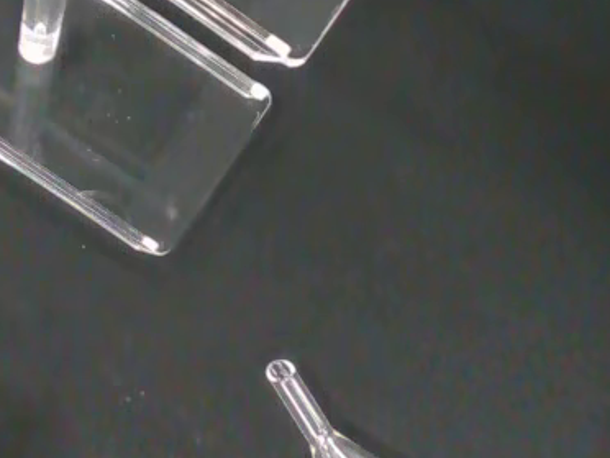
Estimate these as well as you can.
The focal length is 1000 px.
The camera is 42.5cm above the table.
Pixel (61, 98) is 0.0cm above the table.
